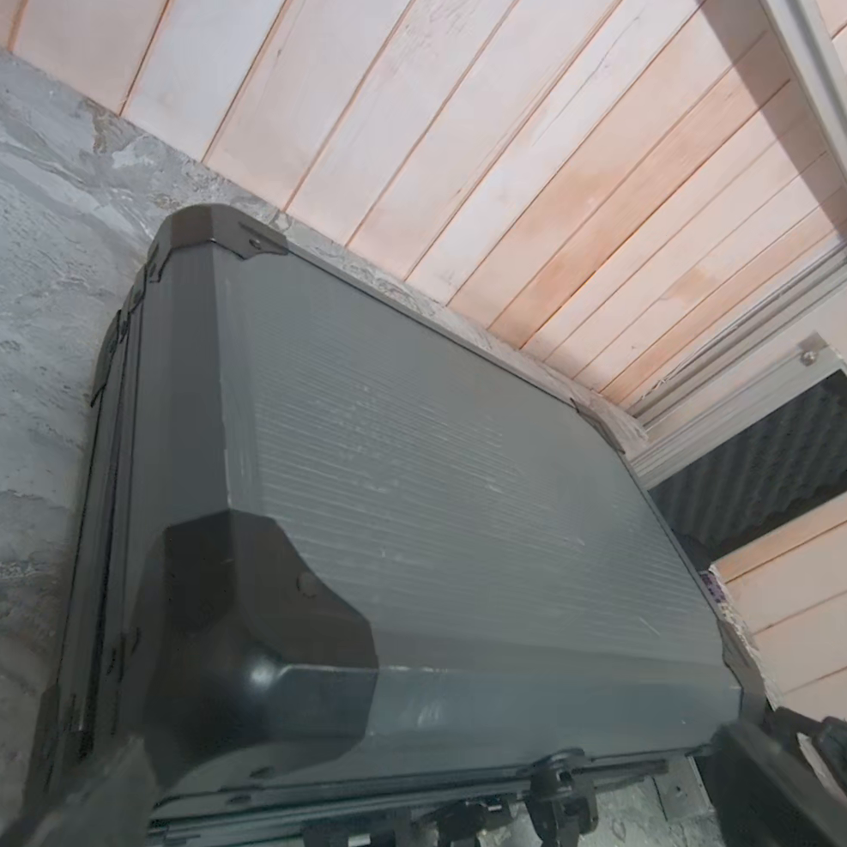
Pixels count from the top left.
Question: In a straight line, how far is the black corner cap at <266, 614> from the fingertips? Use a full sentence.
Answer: The separation between the fingertips and the black corner cap at <266, 614> measures 2.3 inches.

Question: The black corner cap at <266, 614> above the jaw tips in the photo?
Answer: Yes.

